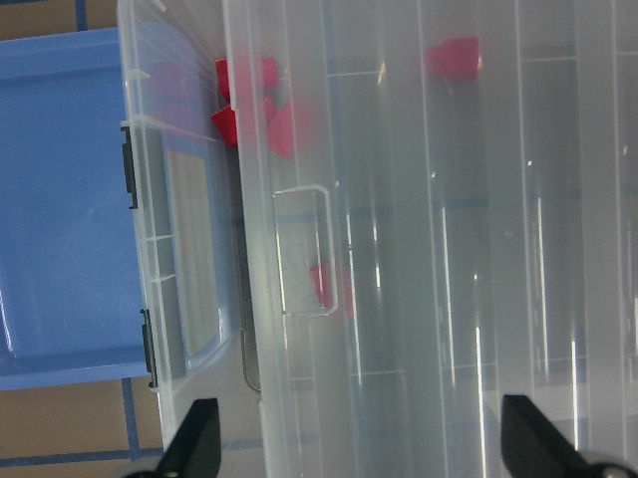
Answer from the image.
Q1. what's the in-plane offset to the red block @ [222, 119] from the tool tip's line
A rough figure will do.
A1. 4 inches left, then 5 inches up

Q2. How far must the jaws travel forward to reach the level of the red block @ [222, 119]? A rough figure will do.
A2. 11 inches

